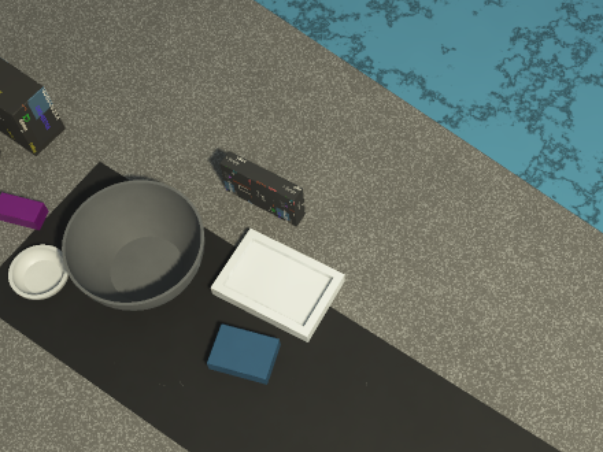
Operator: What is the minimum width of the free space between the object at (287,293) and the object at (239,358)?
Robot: 0.6 inches.
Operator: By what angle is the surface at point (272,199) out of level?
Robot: 90°.
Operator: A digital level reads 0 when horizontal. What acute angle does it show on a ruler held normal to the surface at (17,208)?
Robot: 88°.
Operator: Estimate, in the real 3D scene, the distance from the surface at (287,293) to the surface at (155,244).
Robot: 6.2 inches.
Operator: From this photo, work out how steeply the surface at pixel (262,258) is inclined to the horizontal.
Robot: 0°.
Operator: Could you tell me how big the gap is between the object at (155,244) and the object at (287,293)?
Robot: 0.9 inches.
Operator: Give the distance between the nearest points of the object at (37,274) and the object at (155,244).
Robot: 1.1 inches.
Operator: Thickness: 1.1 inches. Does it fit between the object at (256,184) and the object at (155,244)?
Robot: Yes.
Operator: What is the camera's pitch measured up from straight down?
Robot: 28°.
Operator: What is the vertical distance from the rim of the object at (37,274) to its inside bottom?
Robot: 0.6 inches.
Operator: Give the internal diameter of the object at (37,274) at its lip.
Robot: 2.2 inches.
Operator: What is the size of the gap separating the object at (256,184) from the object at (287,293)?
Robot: 1.3 inches.
